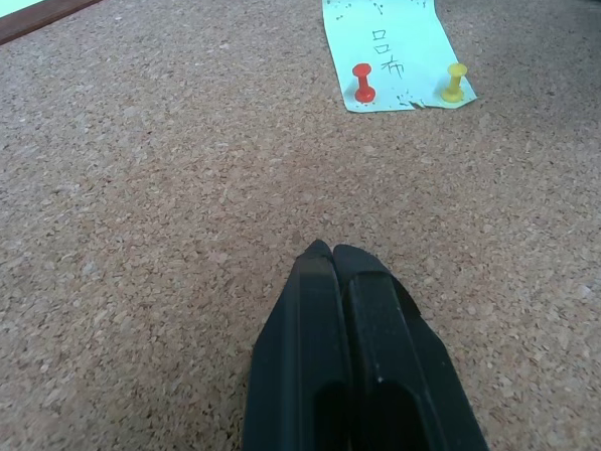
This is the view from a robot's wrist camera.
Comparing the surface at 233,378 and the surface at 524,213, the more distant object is the surface at 524,213.
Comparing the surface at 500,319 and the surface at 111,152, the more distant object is the surface at 111,152.
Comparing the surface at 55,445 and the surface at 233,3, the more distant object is the surface at 233,3.
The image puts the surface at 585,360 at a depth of 0.09 meters.
